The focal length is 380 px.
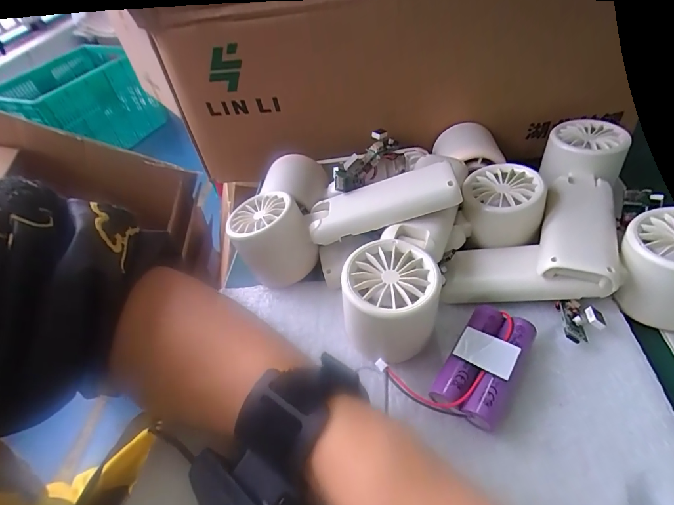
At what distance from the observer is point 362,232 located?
0.260 m

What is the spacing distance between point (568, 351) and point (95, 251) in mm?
272

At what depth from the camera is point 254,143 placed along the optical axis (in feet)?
1.260

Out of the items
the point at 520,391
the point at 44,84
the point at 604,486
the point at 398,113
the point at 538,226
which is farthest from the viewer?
the point at 44,84

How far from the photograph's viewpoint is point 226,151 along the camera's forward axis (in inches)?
15.61

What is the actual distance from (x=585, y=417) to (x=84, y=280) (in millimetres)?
269

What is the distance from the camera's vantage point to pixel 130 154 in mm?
719

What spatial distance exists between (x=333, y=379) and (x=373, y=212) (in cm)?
12.8

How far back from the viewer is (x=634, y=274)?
0.750 ft

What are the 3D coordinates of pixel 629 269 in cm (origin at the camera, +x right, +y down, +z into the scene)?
(17.7, 1.0, 23.0)

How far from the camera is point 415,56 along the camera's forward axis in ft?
1.117

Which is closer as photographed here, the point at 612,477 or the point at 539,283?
the point at 612,477

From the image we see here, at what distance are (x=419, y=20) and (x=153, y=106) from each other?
200.4cm

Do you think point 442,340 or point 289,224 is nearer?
point 442,340

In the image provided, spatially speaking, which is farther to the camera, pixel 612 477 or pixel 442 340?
pixel 442 340

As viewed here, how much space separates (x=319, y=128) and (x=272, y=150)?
2.13 inches

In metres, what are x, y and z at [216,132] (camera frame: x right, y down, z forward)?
(-0.119, -0.119, 0.374)

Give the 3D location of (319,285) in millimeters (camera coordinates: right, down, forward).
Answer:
(-13, 25, 282)

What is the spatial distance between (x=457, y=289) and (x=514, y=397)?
7.3 cm

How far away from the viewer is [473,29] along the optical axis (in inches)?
15.12

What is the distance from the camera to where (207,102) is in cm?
33.3

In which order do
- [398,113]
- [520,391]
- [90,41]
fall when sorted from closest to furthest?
[520,391]
[398,113]
[90,41]

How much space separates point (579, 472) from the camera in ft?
0.606
